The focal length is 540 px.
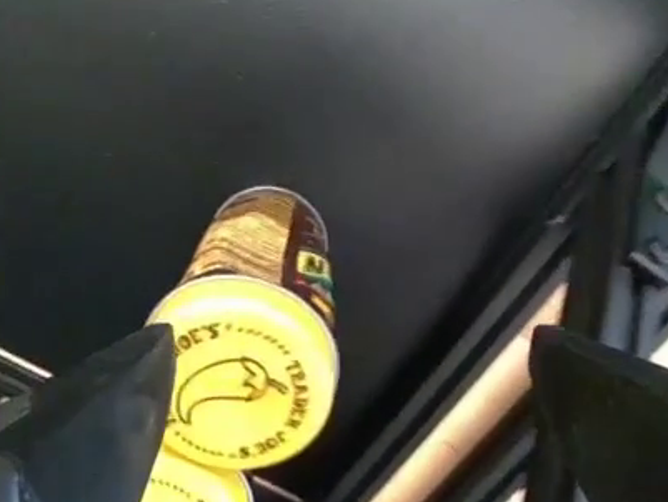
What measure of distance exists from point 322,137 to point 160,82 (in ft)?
0.219

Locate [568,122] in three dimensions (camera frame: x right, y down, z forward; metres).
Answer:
(0.092, -0.051, 0.218)

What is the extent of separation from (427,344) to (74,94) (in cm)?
18.5

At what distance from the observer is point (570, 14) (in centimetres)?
20.3

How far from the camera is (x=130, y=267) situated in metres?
0.236

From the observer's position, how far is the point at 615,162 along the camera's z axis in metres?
0.209

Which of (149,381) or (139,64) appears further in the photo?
(139,64)

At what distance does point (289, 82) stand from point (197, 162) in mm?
49

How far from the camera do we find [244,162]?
22.1 centimetres

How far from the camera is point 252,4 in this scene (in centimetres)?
19.9

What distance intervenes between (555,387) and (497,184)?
140 millimetres

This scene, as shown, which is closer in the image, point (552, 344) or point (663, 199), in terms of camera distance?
point (552, 344)

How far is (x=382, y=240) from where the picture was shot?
0.234 m

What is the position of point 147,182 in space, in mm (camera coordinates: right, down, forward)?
(-78, -28, 222)

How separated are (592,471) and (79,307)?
22.3 cm

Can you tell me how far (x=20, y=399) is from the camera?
0.070m

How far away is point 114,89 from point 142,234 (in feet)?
0.199

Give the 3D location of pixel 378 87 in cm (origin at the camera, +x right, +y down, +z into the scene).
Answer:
(1.7, -6.3, 21.1)

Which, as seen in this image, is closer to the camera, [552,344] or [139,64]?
[552,344]

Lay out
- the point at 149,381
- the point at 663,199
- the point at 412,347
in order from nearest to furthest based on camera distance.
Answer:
1. the point at 149,381
2. the point at 663,199
3. the point at 412,347

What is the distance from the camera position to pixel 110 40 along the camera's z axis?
202 millimetres

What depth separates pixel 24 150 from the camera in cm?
21.6

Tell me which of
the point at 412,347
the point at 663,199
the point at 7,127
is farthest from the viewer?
the point at 412,347
